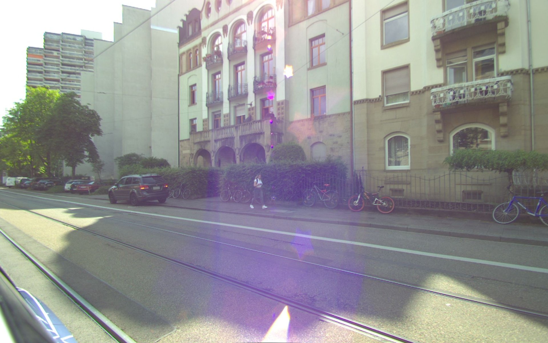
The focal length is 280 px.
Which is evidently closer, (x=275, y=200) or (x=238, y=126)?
(x=275, y=200)

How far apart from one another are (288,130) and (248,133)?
2997mm

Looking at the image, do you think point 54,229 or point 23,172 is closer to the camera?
point 54,229

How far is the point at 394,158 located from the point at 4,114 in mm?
52883

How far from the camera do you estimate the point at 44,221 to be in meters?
10.2

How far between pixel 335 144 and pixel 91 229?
14.2 m

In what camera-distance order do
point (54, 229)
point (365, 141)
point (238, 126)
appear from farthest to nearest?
point (238, 126), point (365, 141), point (54, 229)

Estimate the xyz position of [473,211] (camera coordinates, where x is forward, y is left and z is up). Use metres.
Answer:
(8.75, -6.25, -1.21)

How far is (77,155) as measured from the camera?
35.0 m

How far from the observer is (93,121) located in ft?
117

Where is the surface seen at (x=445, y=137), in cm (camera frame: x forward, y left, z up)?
(1412, -873, 161)

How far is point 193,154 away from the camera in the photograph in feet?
83.7

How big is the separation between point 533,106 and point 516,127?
105 cm

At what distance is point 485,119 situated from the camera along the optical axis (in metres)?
13.1

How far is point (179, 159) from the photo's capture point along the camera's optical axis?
3063 cm

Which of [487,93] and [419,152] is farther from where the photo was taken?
[419,152]

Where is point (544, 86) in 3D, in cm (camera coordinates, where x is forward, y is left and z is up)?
(1217, -1172, 349)

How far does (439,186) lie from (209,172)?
13747mm

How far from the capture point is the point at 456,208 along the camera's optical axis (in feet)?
31.2

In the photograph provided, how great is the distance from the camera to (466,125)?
13.8 meters

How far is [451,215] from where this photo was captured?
29.9 ft

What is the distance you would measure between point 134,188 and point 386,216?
12.7 meters

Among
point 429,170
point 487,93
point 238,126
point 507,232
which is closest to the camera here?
point 507,232
